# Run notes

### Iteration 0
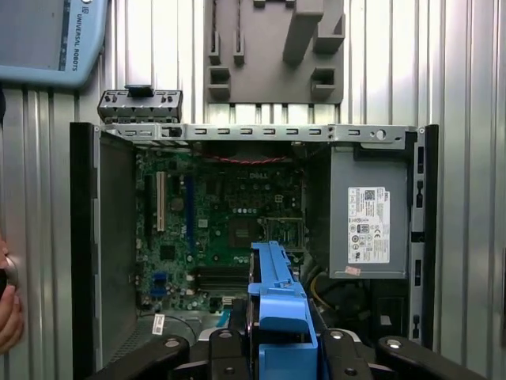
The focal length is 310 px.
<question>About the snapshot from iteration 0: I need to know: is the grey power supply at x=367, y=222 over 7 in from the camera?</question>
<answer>Yes.</answer>
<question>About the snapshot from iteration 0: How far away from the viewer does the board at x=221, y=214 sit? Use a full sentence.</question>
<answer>The board at x=221, y=214 lies at roughly 18.1 in from the camera.</answer>

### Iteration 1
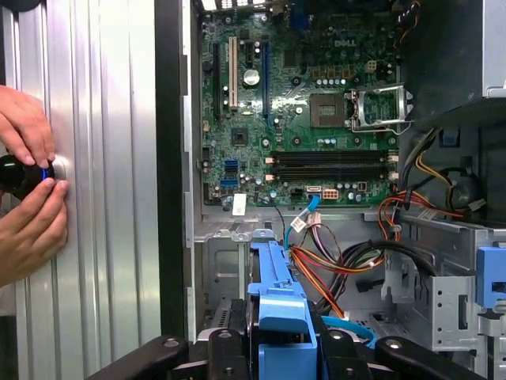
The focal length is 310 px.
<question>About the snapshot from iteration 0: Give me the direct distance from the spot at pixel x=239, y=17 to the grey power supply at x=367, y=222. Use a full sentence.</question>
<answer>A string stretched from the spot at pixel x=239, y=17 to the grey power supply at x=367, y=222 would measure 13.7 in.</answer>
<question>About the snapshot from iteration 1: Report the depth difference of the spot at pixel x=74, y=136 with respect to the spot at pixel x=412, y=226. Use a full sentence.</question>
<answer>Relative to the spot at pixel x=412, y=226, the spot at pixel x=74, y=136 is further back by 2.6 in.</answer>

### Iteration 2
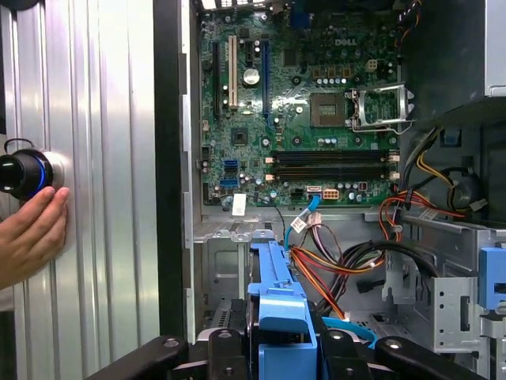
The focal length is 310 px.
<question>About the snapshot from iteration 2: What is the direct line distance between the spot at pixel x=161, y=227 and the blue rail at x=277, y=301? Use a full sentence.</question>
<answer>The direct distance between the spot at pixel x=161, y=227 and the blue rail at x=277, y=301 works out to 5.7 in.</answer>

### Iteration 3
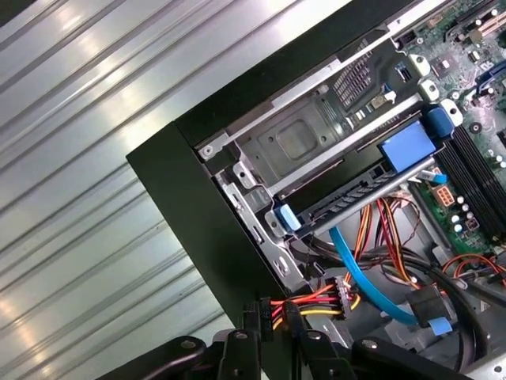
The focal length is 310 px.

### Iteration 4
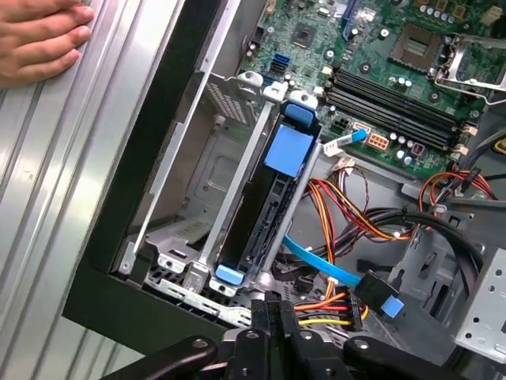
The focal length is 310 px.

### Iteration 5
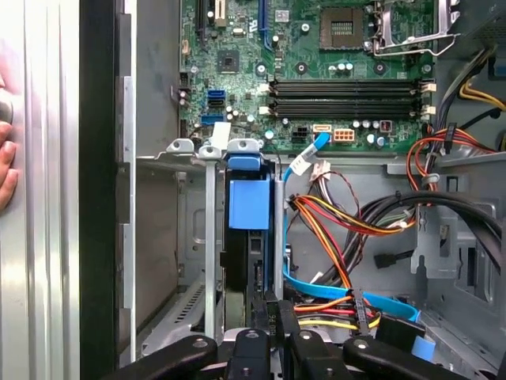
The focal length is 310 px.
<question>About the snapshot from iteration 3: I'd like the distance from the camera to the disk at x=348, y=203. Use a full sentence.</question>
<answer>The disk at x=348, y=203 sits 7.9 in from the camera.</answer>
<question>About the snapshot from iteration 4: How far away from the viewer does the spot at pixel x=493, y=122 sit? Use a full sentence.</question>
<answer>The estimated depth of the spot at pixel x=493, y=122 from the camera is 12.7 in.</answer>
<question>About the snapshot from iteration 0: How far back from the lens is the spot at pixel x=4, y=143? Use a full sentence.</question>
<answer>Looking through the camera, the spot at pixel x=4, y=143 is about 18.6 in away.</answer>
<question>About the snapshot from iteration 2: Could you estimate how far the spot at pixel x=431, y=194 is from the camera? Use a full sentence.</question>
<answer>The spot at pixel x=431, y=194 has a depth from the camera of 15.6 in.</answer>
